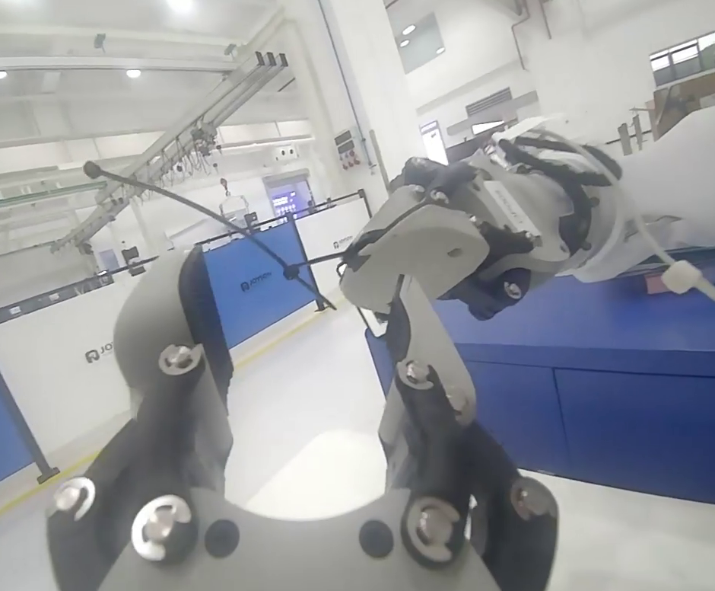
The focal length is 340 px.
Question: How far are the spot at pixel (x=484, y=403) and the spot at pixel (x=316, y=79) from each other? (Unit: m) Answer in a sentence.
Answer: I'd say 3.86m.

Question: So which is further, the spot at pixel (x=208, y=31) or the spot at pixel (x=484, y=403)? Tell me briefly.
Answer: The spot at pixel (x=208, y=31), I'd say.

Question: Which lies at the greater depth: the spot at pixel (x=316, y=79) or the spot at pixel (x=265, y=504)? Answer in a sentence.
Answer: The spot at pixel (x=316, y=79) is the farther one.

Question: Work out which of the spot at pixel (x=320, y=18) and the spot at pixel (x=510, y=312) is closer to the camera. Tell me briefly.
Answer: Looks like the spot at pixel (x=510, y=312).

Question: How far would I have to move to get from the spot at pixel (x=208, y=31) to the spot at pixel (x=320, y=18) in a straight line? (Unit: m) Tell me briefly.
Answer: Around 1.41m.

